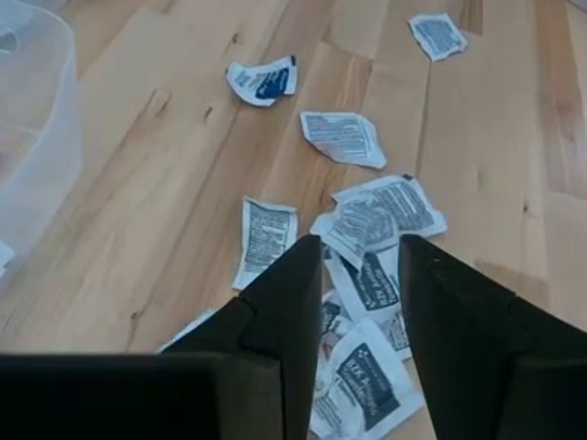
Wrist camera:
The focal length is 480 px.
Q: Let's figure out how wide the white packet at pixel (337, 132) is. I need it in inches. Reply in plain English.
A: The span of the white packet at pixel (337, 132) from edge to edge is 1.8 in.
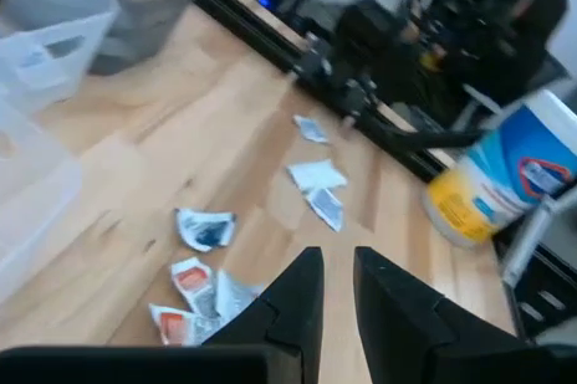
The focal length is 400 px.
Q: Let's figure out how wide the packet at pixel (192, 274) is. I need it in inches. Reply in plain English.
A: The span of the packet at pixel (192, 274) from edge to edge is 1.0 in.
